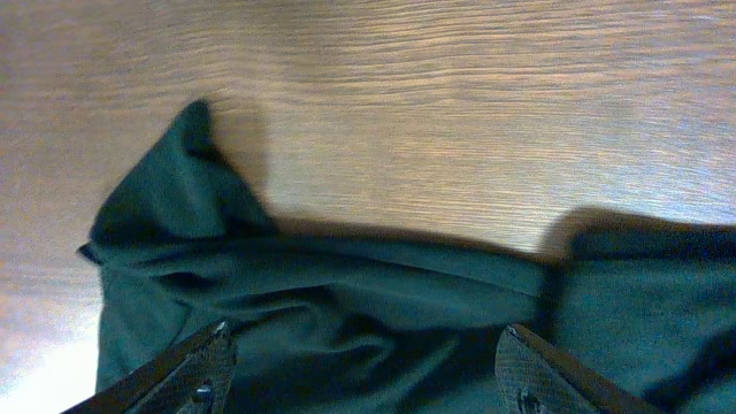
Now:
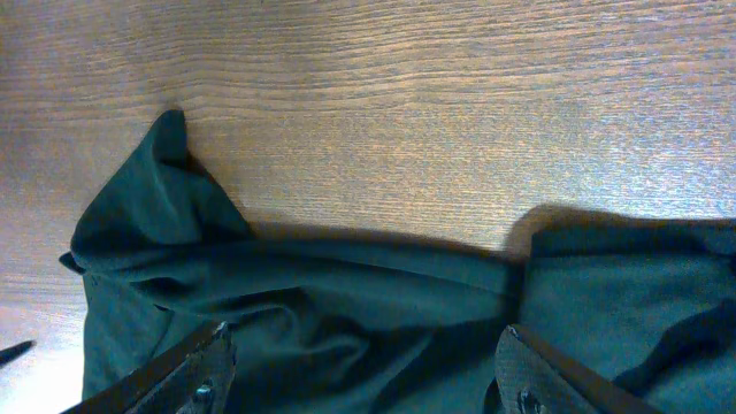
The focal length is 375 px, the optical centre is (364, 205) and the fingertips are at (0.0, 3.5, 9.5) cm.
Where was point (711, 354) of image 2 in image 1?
out of view
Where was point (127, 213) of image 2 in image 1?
[148, 205]
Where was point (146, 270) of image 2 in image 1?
[166, 264]
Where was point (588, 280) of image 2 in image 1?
[627, 284]
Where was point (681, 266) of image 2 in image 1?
[725, 273]
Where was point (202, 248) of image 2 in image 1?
[225, 243]
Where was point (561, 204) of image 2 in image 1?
[601, 206]
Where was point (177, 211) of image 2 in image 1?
[200, 204]
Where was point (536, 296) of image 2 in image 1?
[572, 299]
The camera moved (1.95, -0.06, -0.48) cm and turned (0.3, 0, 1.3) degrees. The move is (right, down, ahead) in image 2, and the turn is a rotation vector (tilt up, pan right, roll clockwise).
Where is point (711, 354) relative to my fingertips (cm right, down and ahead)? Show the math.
In image 1: out of view, so can't triangulate
Depth by eye ≈ 19.6 cm
Right of the camera ≈ 18.3 cm
Down from the camera ≈ 7.9 cm
Offset = (right, down, depth) − fingertips = (18.3, 7.9, 19.6) − (0.0, 3.5, 9.5) = (18.3, 4.4, 10.1) cm
Between the fingers? no
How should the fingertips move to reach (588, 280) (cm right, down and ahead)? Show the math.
In image 1: (627, 284)
Lens distortion: small
With the camera's turn undone = (627, 284) rotated by (-0.3, 0, -1.3) degrees = (629, 280)
Disparity in x = 629 − 588 = 41 px
Pixels from centre = 629 − 364 = 265 px
Depth = (focal length × move right − pixels from centre × move ahead) ÷ disparity = (375 × 1.95 − 265 × (-0.48)) ÷ 41 = (731.25 − (-127.2)) ÷ 41 = 858.45 ÷ 41 = 20.9 cm
Right of the camera = (x − centre x) × depth ÷ focal length = (588 − 364) × 20.9 ÷ 375 = 12.5 cm
Down from the camera = (y − centre y) × depth ÷ focal length = (280 − 205) × 20.9 ÷ 375 = 4.2 cm
Offset = (right, down, depth) − fingertips = (12.5, 4.2, 20.9) − (0.0, 3.5, 9.5) = (12.5, 0.7, 11.4) cm
Between the fingers? no
